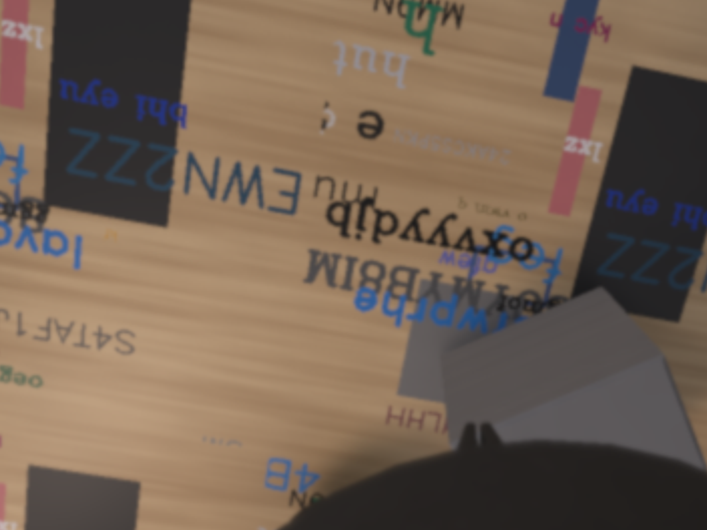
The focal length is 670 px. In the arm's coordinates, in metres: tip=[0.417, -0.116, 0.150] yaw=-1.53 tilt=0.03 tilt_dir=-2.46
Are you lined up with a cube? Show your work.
Cube: pixel (571, 382)
Spot straight below the gripper: (455, 314)
Gap right in the image ≈ 0.025 m
Gap up in the image ≈ -0.001 m
Image right, in the arm's axes = (cos(yaw), sin(yaw)) = (cos(-1.53), sin(-1.53)) = (0.041, -0.999)
Image up, in the arm's axes = (-sin(yaw), cos(yaw)) = (0.999, 0.041)
Move = gap right × image right + gap up × image up = 0.025 × (0.041, -0.999) + (-0.001) × (0.999, 0.041) = (0.000, -0.025) m
Target = tip + move = (0.417, -0.116) + (0.000, -0.025) = (0.417, -0.141) m
Length of the move = √(0.000² + (-0.025)²) = 0.025 m
Lined up (within 0.02 m)? 0.025 ≥ 0.02, so no
